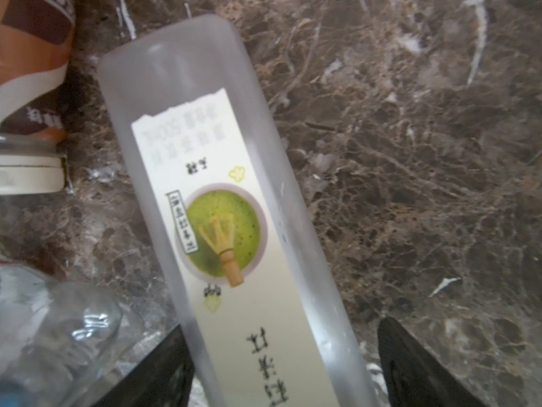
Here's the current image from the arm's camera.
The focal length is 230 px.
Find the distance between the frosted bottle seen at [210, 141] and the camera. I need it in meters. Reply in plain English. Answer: From the lens, the frosted bottle seen at [210, 141] is about 0.079 meters away.
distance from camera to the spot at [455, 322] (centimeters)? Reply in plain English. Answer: Along the camera's viewing axis, the spot at [455, 322] is 11.6 centimeters out.
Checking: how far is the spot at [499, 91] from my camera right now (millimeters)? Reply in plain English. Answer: Measured from the camera, the spot at [499, 91] is 116 millimeters away.
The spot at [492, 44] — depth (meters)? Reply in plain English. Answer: The spot at [492, 44] sits 0.117 meters from the camera.
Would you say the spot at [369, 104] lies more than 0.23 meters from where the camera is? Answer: No
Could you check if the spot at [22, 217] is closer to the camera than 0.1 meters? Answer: No
